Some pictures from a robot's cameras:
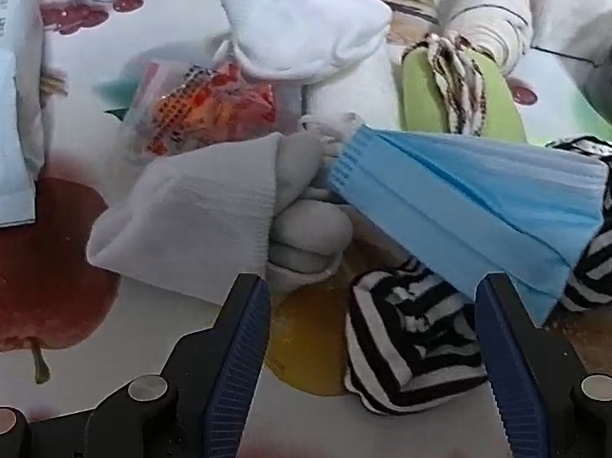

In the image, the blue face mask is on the right.
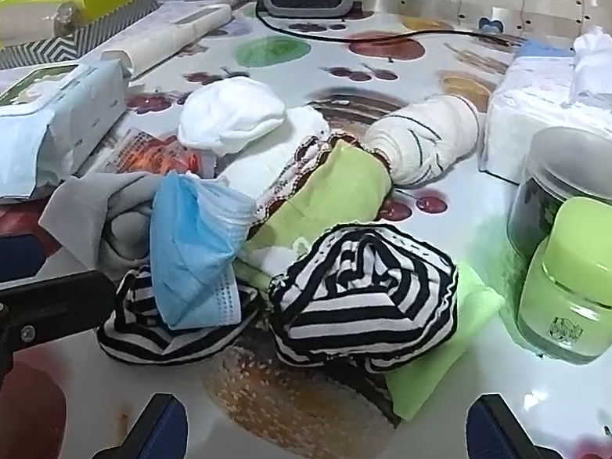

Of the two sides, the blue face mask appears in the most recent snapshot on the left.
